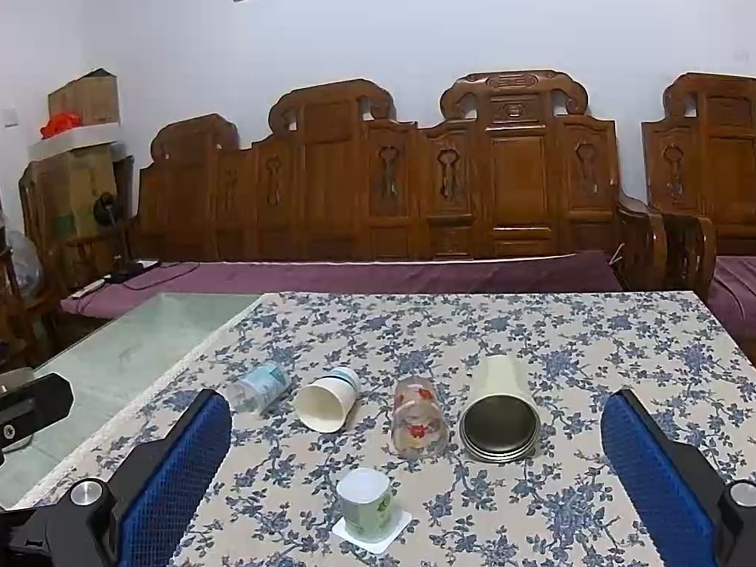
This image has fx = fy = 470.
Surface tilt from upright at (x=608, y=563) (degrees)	90
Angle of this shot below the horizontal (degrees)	19
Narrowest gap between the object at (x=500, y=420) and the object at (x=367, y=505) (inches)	4.7
